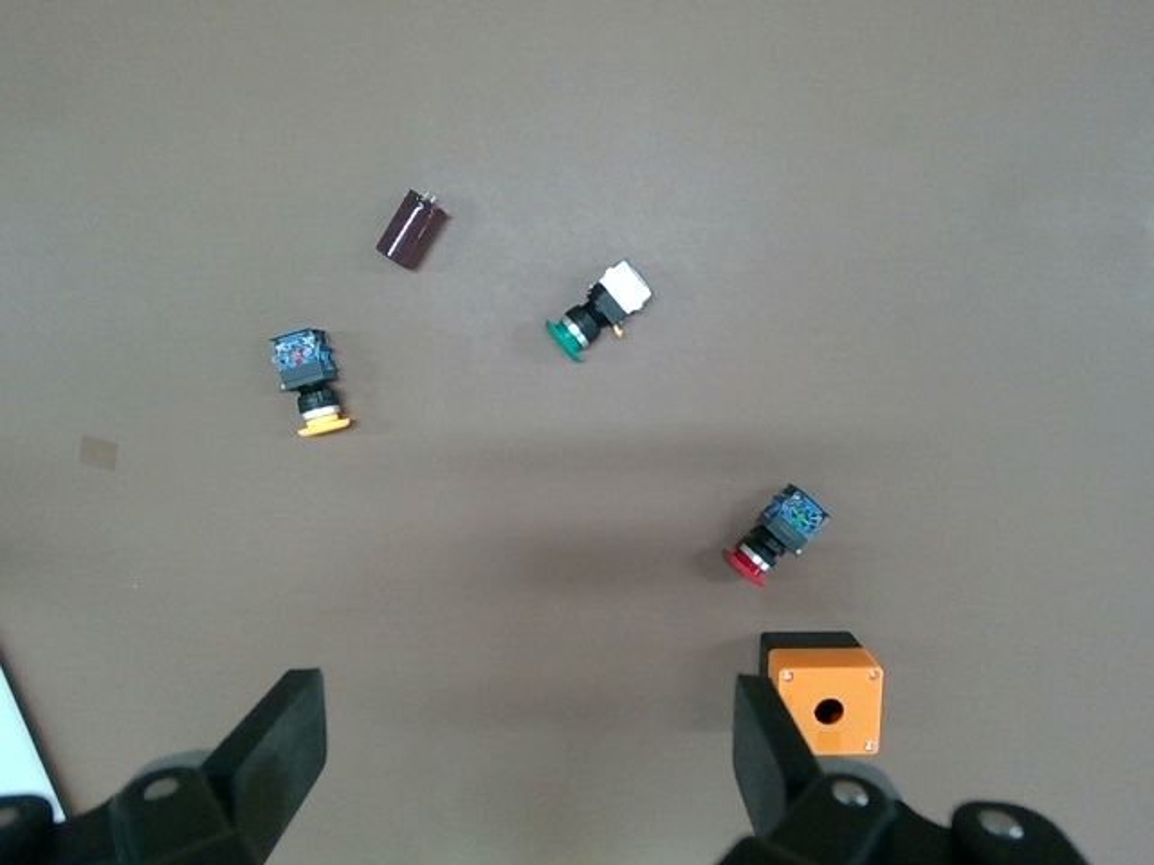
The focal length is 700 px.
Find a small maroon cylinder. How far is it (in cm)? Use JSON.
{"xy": [419, 217], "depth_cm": 50.6}
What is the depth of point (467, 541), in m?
0.569
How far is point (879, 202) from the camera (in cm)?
52.0
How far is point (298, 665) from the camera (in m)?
0.591
